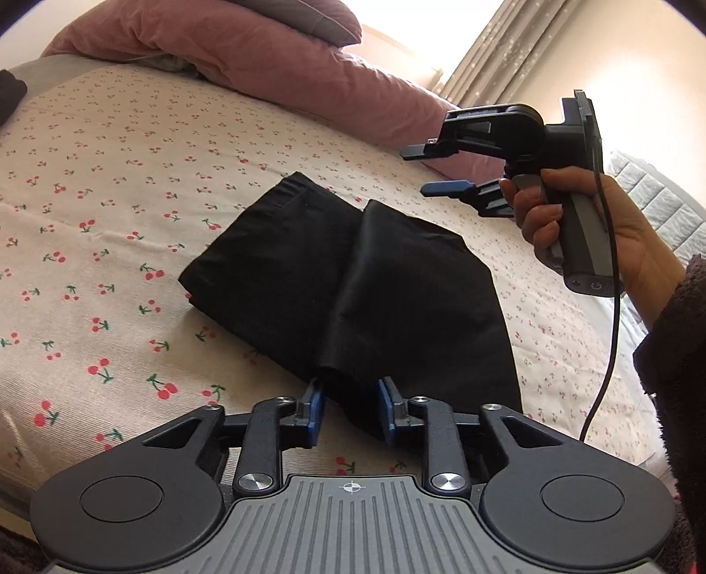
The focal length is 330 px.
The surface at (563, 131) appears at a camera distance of 19 cm.
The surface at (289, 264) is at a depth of 20 cm.
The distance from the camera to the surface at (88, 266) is 16 cm.
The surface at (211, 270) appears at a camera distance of 18 cm.
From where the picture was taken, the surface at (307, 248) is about 22 cm away.
